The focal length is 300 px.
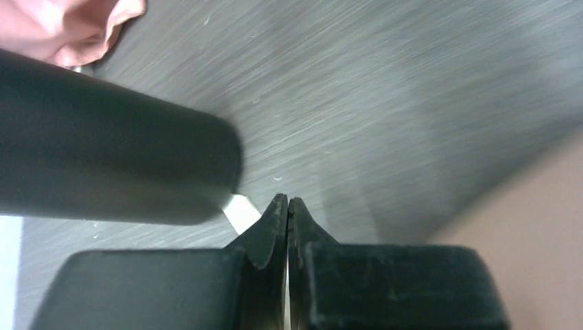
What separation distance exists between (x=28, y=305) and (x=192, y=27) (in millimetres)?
463

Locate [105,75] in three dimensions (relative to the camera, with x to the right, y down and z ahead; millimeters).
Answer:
(-258, -126, 408)

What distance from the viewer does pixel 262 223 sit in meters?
0.105

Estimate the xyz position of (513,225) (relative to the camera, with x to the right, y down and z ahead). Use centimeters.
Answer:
(10.7, 2.8, 14.1)

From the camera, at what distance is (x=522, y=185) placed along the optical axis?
0.142 meters

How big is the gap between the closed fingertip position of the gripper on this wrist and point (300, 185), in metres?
0.062

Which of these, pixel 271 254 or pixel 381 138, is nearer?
pixel 271 254

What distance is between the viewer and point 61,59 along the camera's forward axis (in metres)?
0.404

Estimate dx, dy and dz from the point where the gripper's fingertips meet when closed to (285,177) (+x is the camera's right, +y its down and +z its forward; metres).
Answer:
(-0.002, -0.010, 0.069)

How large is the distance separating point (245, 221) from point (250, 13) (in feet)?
0.604

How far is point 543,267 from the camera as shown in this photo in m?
0.133

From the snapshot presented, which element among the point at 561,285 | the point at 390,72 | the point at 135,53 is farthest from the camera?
the point at 135,53

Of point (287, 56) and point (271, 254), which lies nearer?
point (271, 254)

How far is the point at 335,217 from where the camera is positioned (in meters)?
0.192

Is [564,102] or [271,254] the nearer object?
[271,254]

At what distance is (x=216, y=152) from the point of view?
220 millimetres

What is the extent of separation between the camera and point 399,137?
17.8cm

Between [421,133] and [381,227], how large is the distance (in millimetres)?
60

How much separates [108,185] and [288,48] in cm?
16.1

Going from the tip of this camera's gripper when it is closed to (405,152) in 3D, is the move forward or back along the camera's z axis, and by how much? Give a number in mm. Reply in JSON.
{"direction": "forward", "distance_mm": 25}

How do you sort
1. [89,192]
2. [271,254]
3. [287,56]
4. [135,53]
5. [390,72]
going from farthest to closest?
[135,53], [287,56], [390,72], [89,192], [271,254]

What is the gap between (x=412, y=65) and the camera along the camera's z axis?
0.180 meters

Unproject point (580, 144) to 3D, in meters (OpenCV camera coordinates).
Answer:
(0.131, -0.010, 0.133)

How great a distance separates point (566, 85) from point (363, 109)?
9.9cm

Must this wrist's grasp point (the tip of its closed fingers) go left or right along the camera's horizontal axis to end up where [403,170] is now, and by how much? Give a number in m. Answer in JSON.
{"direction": "right", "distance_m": 0.068}

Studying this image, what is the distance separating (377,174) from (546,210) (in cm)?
8.1

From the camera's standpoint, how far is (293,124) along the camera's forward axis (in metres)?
0.221
